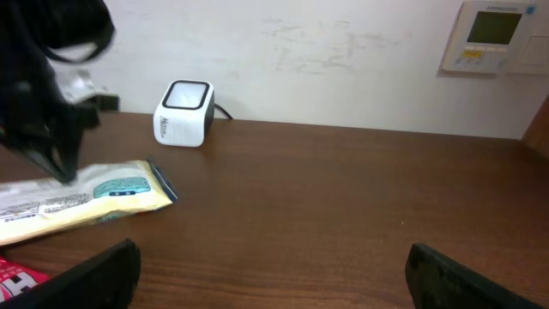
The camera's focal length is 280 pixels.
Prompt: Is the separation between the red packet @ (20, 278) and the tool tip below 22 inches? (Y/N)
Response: Y

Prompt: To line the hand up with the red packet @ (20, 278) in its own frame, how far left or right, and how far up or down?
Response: 8.6 inches left, then 5.0 inches down

